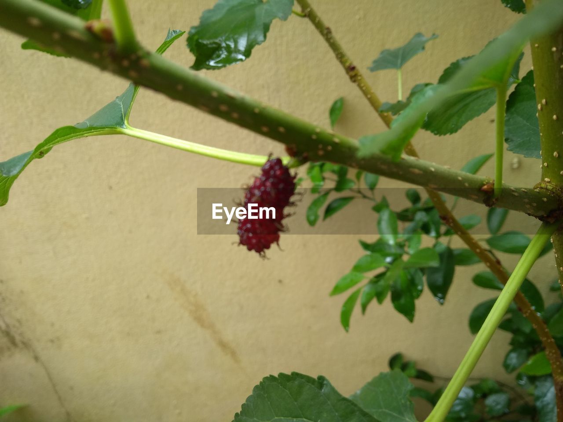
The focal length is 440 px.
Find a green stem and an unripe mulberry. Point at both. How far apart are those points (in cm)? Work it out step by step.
Green stem: pixel (198, 147), depth ≈ 12.2 cm
Unripe mulberry: pixel (267, 196), depth ≈ 11.1 cm
Gap across the image ≈ 2.4 cm
Depth gap = 12.2 − 11.1 = 1.1 cm
Distance = √(gap across the image² + depth gap²) = √(2.4² + 1.1²) = 2.6 cm
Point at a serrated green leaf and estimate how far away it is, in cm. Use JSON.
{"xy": [79, 130], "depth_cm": 13.7}
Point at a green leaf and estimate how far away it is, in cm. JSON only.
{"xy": [522, 120], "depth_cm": 15.2}
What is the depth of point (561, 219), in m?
0.119
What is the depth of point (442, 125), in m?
0.148
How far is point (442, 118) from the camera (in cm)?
14.5
